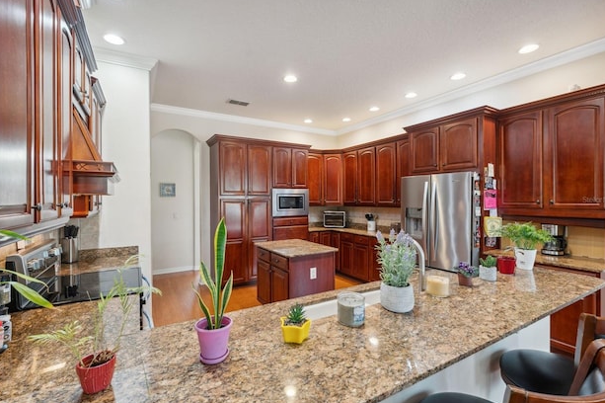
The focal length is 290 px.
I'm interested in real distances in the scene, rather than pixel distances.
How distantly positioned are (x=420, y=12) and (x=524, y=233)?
71.9 inches

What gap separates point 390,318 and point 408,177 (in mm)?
2869

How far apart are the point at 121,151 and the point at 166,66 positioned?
1049 millimetres

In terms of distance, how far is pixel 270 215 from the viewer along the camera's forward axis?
15.9 feet

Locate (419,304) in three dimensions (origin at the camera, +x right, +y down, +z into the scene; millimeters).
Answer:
(603, 529, 1487)

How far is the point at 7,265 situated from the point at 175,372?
1391mm

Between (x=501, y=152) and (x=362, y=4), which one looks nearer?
(x=362, y=4)

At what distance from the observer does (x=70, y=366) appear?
103 cm

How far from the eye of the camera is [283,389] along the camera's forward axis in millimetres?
826

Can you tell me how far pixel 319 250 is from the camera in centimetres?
326

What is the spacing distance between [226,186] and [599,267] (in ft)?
14.2

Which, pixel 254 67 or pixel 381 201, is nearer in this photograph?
pixel 254 67

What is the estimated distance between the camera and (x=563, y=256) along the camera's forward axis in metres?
2.91

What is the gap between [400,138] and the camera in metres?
4.48

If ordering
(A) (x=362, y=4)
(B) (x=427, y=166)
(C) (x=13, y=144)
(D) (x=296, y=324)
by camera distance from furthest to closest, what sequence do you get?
(B) (x=427, y=166) > (A) (x=362, y=4) > (D) (x=296, y=324) > (C) (x=13, y=144)

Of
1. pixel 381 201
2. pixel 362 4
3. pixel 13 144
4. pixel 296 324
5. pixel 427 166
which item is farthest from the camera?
pixel 381 201

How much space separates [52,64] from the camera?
120 cm

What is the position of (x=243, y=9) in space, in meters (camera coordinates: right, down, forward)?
(-0.45, -1.46, 2.19)

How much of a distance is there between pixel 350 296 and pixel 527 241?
1688 millimetres

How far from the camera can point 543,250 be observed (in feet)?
9.97

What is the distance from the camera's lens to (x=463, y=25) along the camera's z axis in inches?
94.6

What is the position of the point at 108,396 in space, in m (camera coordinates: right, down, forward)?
(-0.52, 0.52, 0.78)
